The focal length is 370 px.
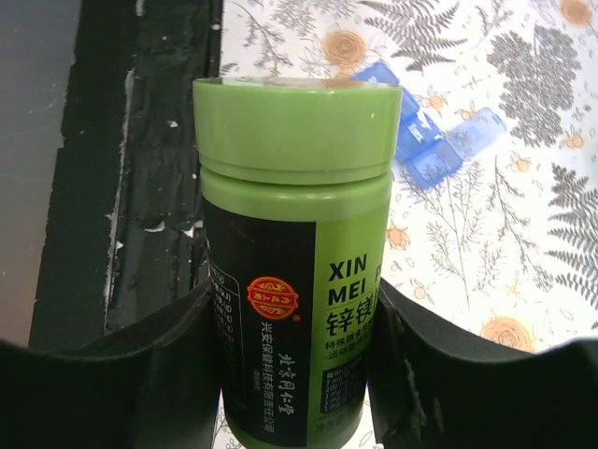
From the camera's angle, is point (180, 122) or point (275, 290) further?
point (180, 122)

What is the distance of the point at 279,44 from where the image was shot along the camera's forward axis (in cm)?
33.8

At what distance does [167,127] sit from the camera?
0.318 meters

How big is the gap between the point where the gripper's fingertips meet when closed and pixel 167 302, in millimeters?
173

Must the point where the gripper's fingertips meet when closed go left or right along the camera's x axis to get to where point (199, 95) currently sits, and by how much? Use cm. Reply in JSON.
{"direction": "left", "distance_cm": 2.0}

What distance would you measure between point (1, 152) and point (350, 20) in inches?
13.03

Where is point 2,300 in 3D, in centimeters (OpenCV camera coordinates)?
(-22.8, 5.5, 27.8)

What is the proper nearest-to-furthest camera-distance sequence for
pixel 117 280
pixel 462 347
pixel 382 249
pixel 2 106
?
pixel 462 347 < pixel 382 249 < pixel 117 280 < pixel 2 106

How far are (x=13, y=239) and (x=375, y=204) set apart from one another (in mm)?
320

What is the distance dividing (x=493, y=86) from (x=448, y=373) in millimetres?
354

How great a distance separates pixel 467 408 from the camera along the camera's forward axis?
0.056 m

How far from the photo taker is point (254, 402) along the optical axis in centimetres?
10.3

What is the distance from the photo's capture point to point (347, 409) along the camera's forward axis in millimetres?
109

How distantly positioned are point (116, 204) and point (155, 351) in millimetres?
262

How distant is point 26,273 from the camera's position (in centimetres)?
28.3

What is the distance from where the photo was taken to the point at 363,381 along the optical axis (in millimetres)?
114

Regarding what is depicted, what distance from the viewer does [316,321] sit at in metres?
0.089

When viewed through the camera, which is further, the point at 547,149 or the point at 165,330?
the point at 547,149

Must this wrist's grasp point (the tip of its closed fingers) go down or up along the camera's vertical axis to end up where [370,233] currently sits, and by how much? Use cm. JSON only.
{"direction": "up", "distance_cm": 1.8}

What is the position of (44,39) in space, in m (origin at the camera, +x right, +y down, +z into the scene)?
(-0.232, -0.172, 0.330)

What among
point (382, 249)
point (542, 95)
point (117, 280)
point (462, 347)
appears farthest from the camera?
point (542, 95)

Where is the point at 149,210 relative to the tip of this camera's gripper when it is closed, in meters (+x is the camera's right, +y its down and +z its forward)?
(-0.122, -0.034, 0.151)

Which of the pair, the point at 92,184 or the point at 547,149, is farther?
the point at 547,149

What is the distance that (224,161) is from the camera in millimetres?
76

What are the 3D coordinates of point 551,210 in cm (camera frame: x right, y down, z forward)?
(21.7, -1.6, 31.2)

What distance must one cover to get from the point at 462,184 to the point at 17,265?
0.368 m

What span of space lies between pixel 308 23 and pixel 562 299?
328 mm
